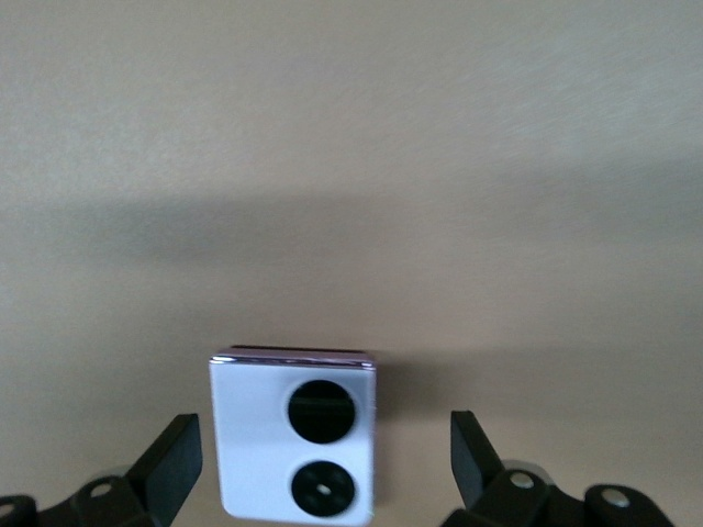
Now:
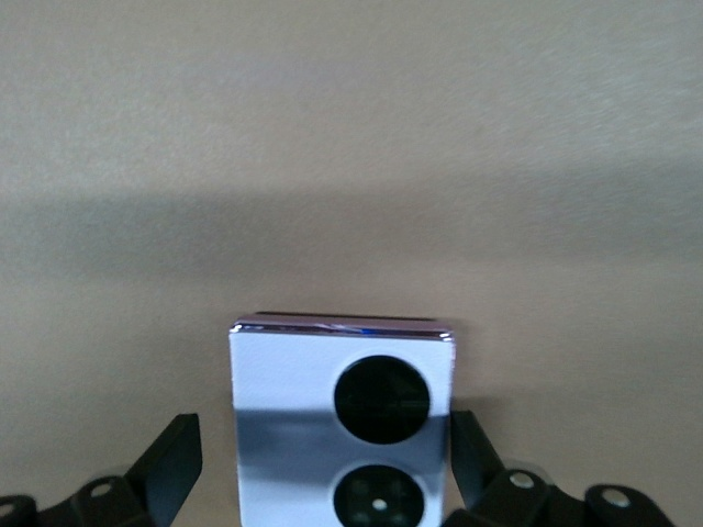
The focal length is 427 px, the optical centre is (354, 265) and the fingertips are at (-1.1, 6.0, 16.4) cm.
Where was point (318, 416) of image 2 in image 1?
[276, 425]
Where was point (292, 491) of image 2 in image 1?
[259, 480]
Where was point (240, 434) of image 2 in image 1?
[220, 438]
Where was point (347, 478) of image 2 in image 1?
[299, 470]
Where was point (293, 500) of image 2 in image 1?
[260, 487]
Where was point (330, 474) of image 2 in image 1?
[286, 468]
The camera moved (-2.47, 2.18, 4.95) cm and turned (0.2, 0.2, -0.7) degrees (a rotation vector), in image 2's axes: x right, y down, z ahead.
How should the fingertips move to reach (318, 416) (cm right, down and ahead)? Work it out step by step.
In image 1: (276, 425)
Lens distortion: small
Without the rotation = (276, 425) rotated by (-0.2, -0.2, 0.7) degrees = (272, 426)
Shift in x = 272 − 318 = -46 px
Pixels from centre = 272 − 354 = -82 px
Depth = (focal length × move right − pixels from centre × move ahead) ÷ shift = (427 × (-2.47) − (-82) × 4.95) ÷ (-46) = (-1054.69 − (-405.9)) ÷ (-46) = -648.79 ÷ (-46) = 14.1 cm
Right of the camera = (x − centre x) × depth ÷ focal length = (318 − 354) × 14.1 ÷ 427 = -1.2 cm
Down from the camera = (y − centre y) × depth ÷ focal length = (416 − 265) × 14.1 ÷ 427 = 5.0 cm
From the fingertips = (right, down, depth) − fingertips = (-1.2, 5.0, 14.1) − (-1.1, 6.0, 16.4) = (-0.1, -1.0, -2.3) cm
Is that point where the fingertips would close? maybe
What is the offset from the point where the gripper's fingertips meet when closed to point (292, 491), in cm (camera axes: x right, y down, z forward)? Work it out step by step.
In image 1: (259, 480)
Lens distortion: small
Without the rotation = (259, 480) rotated by (-0.2, -0.2, 0.7) degrees = (255, 481)
Shift in x = 255 − 292 = -37 px
Pixels from centre = 255 − 354 = -99 px
Depth = (focal length × move right − pixels from centre × move ahead) ÷ shift = (427 × (-2.47) − (-99) × 4.95) ÷ (-37) = (-1054.69 − (-490.05)) ÷ (-37) = -564.64 ÷ (-37) = 15.3 cm
Right of the camera = (x − centre x) × depth ÷ focal length = (292 − 354) × 15.3 ÷ 427 = -2.2 cm
Down from the camera = (y − centre y) × depth ÷ focal length = (491 − 265) × 15.3 ÷ 427 = 8.1 cm
From the fingertips = (right, down, depth) − fingertips = (-2.2, 8.1, 15.3) − (-1.1, 6.0, 16.4) = (-1.1, 2.1, -1.1) cm
Is that point where the fingertips would close? no
